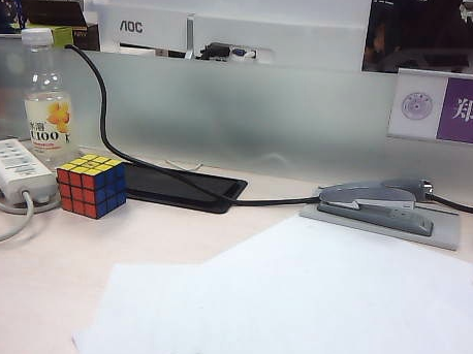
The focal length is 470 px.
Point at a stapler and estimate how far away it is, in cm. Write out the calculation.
Position in the image: (377, 202)
Edge pixels: (373, 223), (383, 181)
Apparent size = √((383 - 373)² + (223 - 181)²) = 43 px
True size ≈ 5.2 cm
Depth = focal length · true size / apparent size = 470 · 5.2 / 43 = 56.8 cm
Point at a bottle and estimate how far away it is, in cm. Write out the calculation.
Position in the image: (46, 99)
Edge pixels: (39, 28), (55, 167)
Apparent size = √((55 - 39)² + (167 - 28)²) = 140 px
True size ≈ 19.8 cm
Depth = focal length · true size / apparent size = 470 · 19.8 / 140 = 66.5 cm
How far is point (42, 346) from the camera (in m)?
0.380
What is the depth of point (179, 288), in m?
0.452
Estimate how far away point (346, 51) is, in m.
0.737
